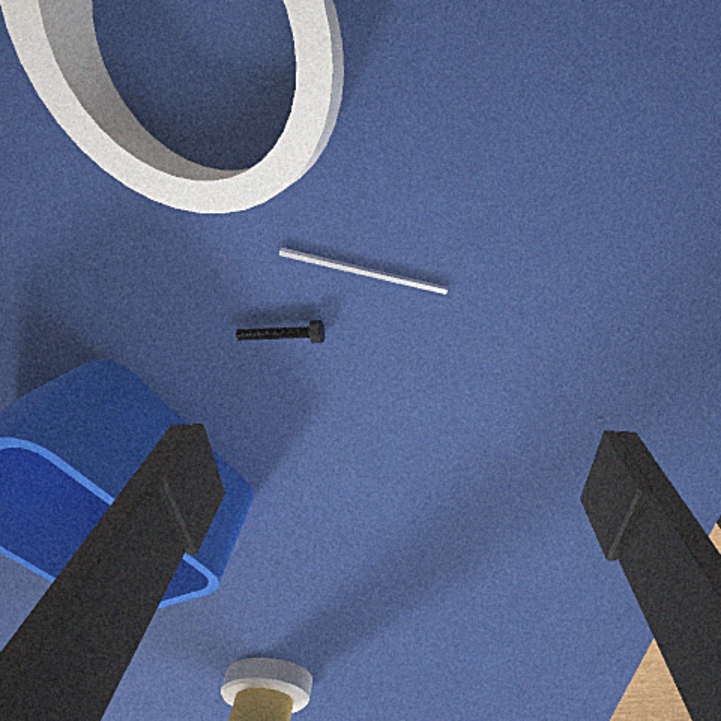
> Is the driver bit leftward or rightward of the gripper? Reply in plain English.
Easy: left.
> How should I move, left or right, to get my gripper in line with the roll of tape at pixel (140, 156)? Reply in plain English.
Looks like left.
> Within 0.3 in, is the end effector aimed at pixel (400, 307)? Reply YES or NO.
NO
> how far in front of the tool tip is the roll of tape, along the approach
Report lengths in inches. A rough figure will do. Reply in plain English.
4 in forward.
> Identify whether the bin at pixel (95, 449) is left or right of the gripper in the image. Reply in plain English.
The bin? left.
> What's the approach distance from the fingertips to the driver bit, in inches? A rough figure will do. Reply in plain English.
Around 5 in to go.
